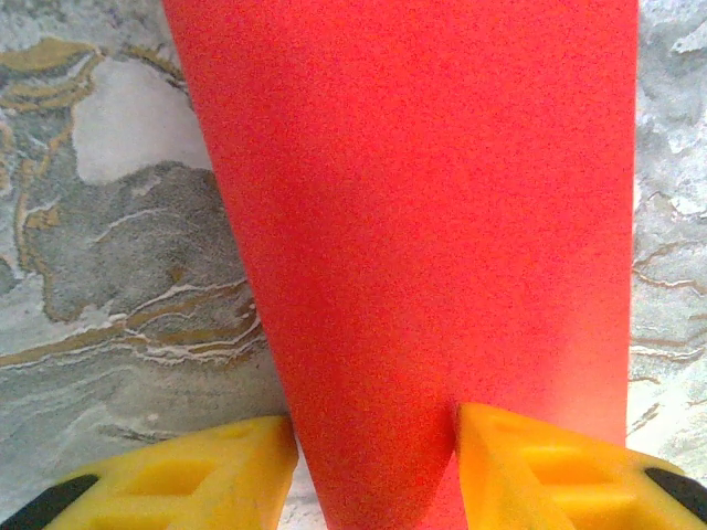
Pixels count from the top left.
Estimate the distance from the camera to the red paper at (421, 221). Reply in plain English.
It's roughly 8.2 centimetres from the lens.
Work out how far the point at (187, 106) is from the camera's viewpoint. Reply in plain English.
Estimated at 6.8 centimetres.
Which is further into the scene, the point at (504, 120) or the point at (607, 406)? Reply in plain English.
The more distant is the point at (607, 406).
Determine the distance from the red paper at (421, 221) to the point at (504, 120). Reply in plain English.
Looks like 2.5 centimetres.
How far off is the point at (418, 120) from whoever took this picture? Reply in plain English.
About 7.6 centimetres.
I'd like the distance from the camera to the point at (602, 454). Reply in plain English.
Its depth is about 6.7 centimetres.
What's the camera depth reading for the point at (42, 298)? Reply in plain English.
Roughly 6.9 centimetres.
Find the depth of the point at (449, 24). Reply in plain English.
Its depth is about 7.4 centimetres.
